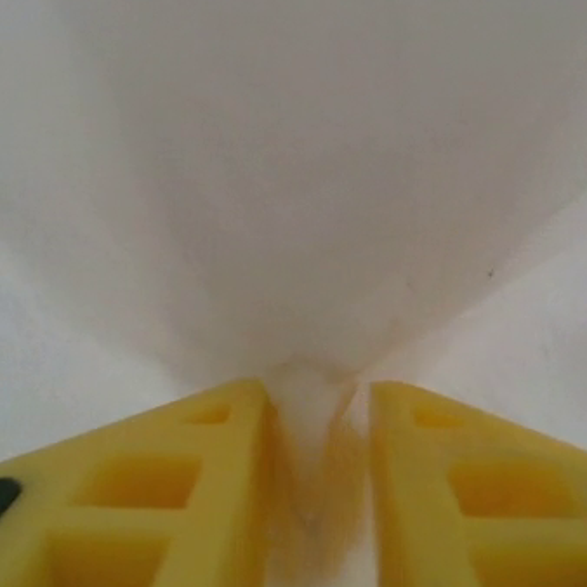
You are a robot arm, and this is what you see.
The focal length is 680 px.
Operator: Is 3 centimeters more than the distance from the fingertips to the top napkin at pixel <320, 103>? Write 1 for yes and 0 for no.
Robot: 0
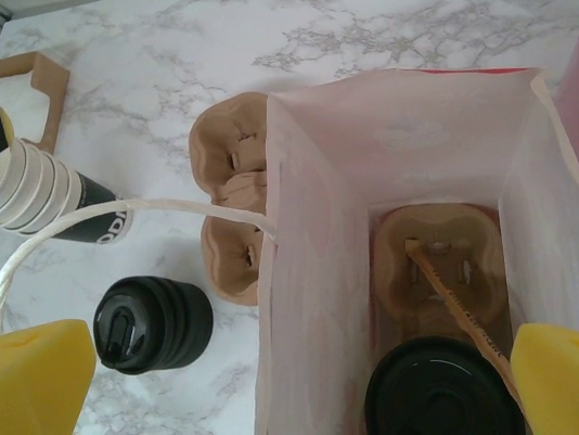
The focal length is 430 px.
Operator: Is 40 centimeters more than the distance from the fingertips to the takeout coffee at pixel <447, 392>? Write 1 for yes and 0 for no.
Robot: 1
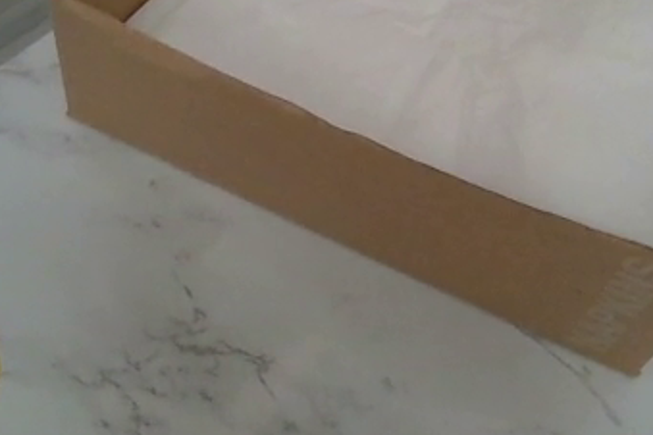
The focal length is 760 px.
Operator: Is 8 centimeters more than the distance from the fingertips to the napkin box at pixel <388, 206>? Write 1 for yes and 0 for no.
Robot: 0
